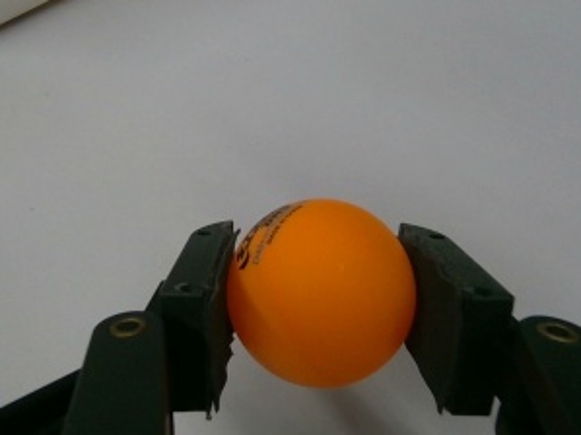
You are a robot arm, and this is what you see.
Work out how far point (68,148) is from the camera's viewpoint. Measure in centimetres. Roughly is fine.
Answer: 19 cm
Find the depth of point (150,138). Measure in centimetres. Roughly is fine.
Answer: 19 cm
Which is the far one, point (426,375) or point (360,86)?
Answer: Point (360,86)
